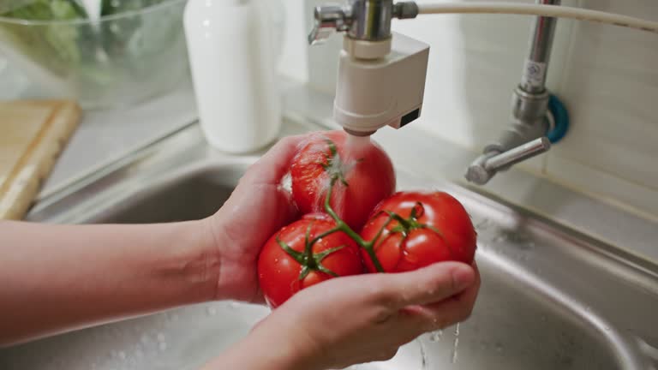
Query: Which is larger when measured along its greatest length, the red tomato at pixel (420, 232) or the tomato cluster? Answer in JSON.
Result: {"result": "tomato cluster"}
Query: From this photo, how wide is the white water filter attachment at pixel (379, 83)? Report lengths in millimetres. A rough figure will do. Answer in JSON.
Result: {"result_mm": 64}
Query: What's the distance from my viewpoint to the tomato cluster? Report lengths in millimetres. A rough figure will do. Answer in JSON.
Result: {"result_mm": 659}
